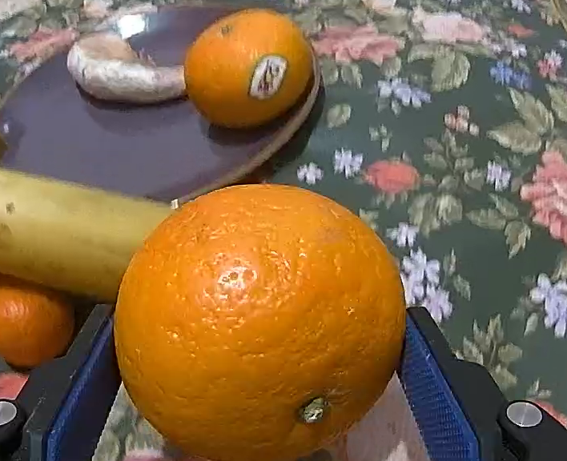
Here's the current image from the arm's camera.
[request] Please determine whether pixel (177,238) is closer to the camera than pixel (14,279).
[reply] Yes.
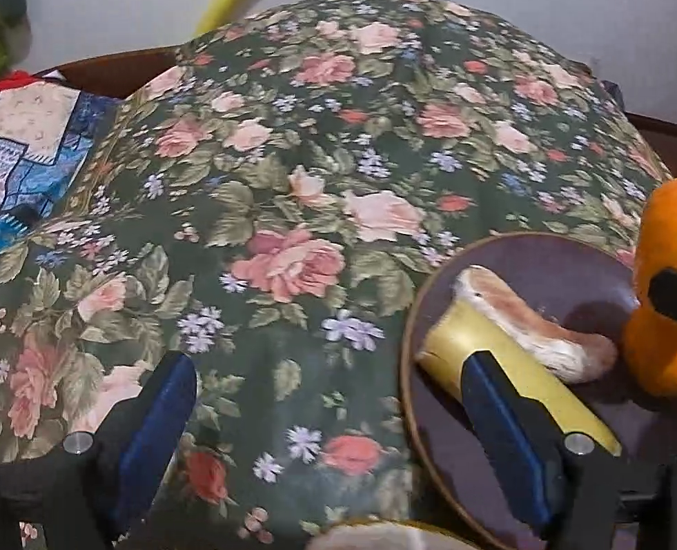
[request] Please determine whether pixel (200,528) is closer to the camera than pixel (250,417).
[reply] Yes.
